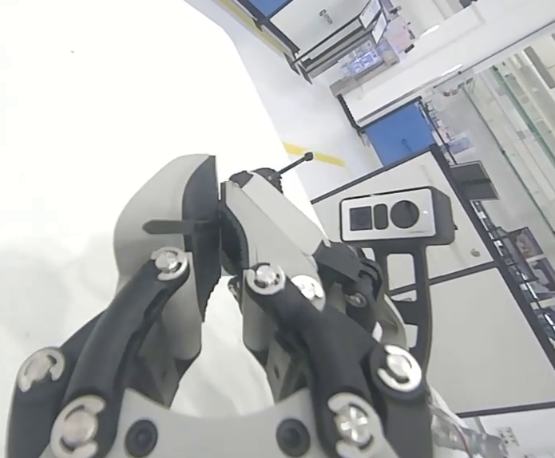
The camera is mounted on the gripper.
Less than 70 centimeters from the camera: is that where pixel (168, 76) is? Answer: Yes.
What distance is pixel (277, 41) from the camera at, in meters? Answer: 3.493
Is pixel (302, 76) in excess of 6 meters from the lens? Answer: No.
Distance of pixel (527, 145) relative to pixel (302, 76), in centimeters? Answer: 324.6
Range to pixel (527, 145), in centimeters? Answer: 510.8
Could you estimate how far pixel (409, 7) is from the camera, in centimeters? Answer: 500.7
